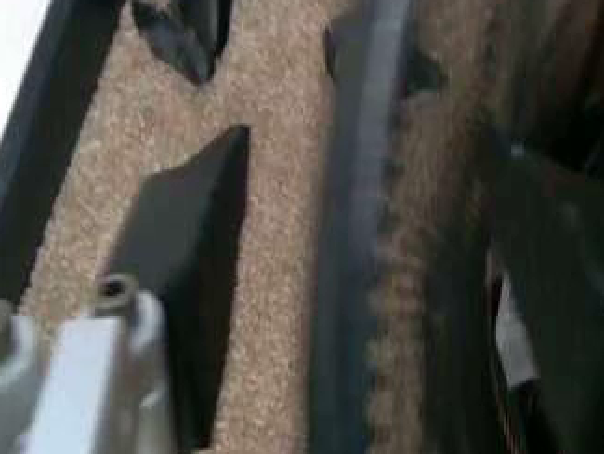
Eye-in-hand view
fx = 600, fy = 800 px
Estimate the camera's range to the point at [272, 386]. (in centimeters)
31.8 cm
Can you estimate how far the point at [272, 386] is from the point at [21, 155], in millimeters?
151 mm
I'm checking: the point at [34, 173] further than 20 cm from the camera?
yes
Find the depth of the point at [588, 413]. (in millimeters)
93 mm
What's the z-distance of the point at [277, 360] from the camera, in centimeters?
31.8 cm
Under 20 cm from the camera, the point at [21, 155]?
no
